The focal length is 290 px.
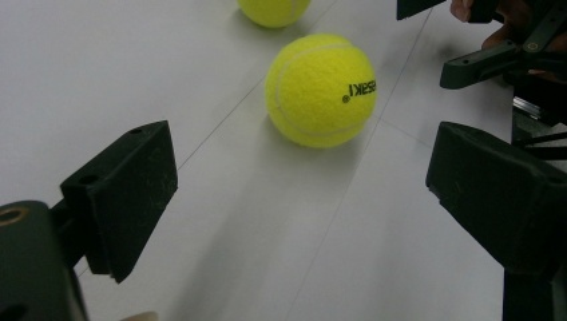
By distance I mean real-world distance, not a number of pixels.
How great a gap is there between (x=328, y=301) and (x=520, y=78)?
0.880ft

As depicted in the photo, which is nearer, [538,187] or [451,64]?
[538,187]

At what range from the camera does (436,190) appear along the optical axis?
0.09 m

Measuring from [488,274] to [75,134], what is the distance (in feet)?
0.84

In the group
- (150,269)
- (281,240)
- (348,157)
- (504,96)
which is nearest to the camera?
(150,269)

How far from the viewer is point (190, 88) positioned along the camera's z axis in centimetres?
19.9

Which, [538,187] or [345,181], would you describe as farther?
[345,181]

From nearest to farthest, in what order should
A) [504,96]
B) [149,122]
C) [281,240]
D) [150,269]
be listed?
[150,269]
[281,240]
[149,122]
[504,96]

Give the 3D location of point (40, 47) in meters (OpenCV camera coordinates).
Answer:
(-0.159, -0.074, 0.189)

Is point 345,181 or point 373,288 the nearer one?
point 373,288

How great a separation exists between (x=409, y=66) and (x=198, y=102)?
0.661 ft

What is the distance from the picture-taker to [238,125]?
0.629ft

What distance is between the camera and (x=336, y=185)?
18.4cm

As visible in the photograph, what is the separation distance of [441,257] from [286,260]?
96 mm

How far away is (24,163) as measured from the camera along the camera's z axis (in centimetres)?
14.8

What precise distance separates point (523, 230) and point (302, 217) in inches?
4.42

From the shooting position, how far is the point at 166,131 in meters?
0.09

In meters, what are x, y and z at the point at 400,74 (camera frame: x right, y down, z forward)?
(0.109, -0.079, 0.264)

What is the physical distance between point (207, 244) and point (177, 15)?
0.19 m

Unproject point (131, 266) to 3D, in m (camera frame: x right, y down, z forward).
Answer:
(-0.039, 0.028, 0.075)

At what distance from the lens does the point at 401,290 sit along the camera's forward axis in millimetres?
157

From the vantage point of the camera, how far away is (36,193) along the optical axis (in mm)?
142

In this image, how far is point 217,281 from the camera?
0.14 meters
